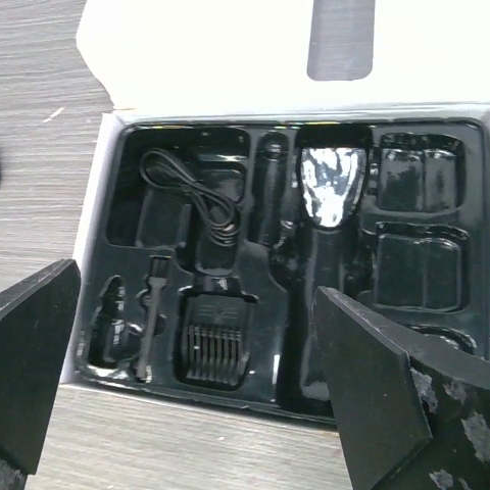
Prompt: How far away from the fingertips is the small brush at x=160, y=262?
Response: 0.157m.

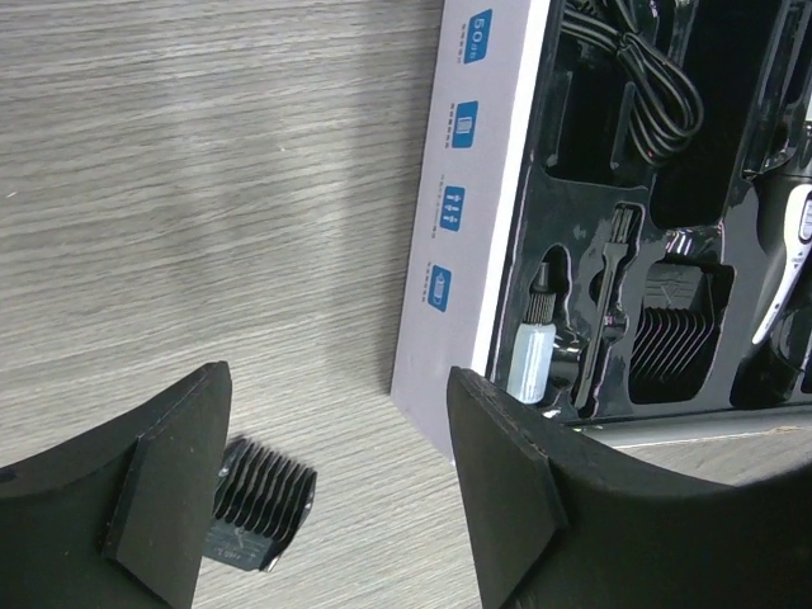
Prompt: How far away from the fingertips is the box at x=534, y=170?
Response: 0.095m.

